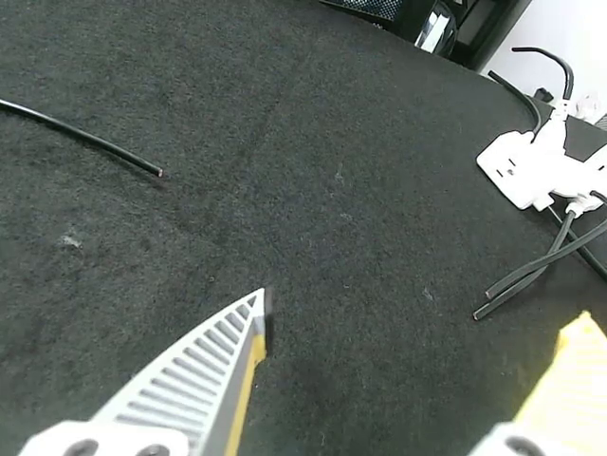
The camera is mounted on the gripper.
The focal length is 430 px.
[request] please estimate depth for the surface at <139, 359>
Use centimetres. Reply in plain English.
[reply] From where the picture was taken, the surface at <139, 359> is about 18 centimetres away.
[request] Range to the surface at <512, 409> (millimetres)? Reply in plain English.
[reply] The camera sees the surface at <512, 409> at a depth of 210 millimetres.
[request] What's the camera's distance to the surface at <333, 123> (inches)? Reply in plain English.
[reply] The surface at <333, 123> sits 12 inches from the camera.
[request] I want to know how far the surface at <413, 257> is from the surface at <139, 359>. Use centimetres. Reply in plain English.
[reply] The surface at <413, 257> and the surface at <139, 359> sit about 15 centimetres from each other.
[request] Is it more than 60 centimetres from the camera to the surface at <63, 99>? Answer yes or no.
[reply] no
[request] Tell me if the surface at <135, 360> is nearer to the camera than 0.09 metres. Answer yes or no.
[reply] no
